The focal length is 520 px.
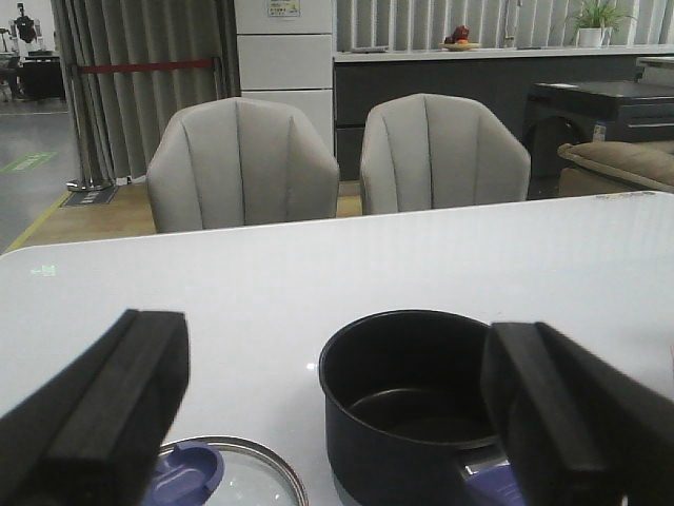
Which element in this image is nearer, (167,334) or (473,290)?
(167,334)

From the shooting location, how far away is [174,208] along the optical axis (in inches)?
51.63

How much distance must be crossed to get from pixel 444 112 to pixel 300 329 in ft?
3.459

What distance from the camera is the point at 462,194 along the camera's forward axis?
1512 millimetres

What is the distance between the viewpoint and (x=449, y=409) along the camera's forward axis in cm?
48.0

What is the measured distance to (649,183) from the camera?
162.1cm

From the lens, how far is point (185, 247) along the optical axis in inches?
33.93

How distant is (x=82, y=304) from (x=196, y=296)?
146mm

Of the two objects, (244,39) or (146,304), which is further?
(244,39)

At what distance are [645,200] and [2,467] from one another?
121.6cm

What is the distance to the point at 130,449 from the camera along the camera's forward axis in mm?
79

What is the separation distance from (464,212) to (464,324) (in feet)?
1.913

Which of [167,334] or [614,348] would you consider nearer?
[167,334]

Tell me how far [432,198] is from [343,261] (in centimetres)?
78.9

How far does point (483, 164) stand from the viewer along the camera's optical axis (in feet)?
4.862

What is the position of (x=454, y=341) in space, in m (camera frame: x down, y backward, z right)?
(0.101, -0.469, 0.106)

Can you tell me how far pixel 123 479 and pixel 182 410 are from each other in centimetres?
45.2

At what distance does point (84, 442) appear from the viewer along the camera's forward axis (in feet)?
0.236

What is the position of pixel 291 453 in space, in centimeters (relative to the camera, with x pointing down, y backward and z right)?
(19.0, -44.1, -4.0)

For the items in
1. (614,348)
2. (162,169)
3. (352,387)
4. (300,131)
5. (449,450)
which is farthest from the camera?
(300,131)

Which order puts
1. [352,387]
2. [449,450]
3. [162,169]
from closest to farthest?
[449,450] → [352,387] → [162,169]

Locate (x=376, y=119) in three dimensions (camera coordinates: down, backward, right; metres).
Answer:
(-0.306, -1.440, 0.107)

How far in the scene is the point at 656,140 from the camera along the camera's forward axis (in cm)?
207.4
